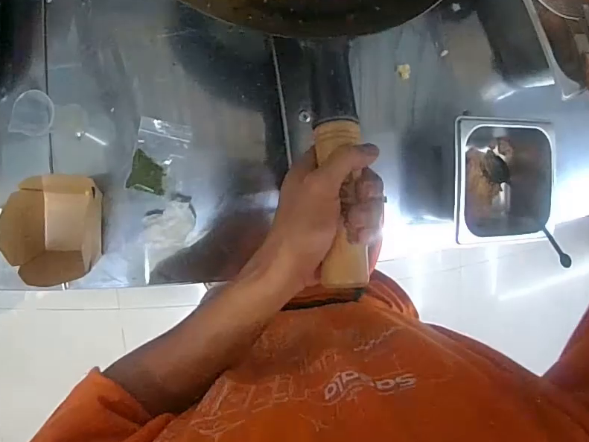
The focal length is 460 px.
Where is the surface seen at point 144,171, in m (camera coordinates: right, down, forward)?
(-0.198, -0.064, 0.578)

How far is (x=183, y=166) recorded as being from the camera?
0.589 metres

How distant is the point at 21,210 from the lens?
0.481 m

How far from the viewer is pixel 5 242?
1.528ft

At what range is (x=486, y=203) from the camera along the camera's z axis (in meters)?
0.629

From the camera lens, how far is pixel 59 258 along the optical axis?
0.568 m

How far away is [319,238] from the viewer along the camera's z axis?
1.074 feet

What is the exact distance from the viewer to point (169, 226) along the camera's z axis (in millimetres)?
566

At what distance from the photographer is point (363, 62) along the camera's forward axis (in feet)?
2.166

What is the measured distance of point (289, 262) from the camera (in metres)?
0.330
